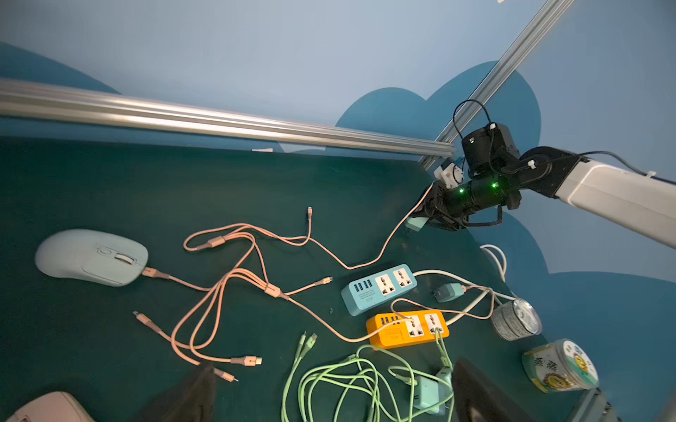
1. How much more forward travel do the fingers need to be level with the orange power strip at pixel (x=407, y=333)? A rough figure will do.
Roughly 22 cm.
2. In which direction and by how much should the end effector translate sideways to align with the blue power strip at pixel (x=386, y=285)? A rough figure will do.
Right by 10 cm.
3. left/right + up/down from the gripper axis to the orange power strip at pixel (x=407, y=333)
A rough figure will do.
Right by 12 cm / down by 24 cm.
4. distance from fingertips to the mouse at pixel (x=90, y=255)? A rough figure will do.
Roughly 34 cm.
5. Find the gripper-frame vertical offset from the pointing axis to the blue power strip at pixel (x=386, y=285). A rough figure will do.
Down by 19 cm.
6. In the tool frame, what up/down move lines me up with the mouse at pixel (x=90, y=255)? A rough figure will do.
Down by 6 cm.
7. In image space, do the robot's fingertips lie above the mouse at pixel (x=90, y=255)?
No.
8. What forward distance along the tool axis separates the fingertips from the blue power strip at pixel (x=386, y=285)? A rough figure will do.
Roughly 28 cm.
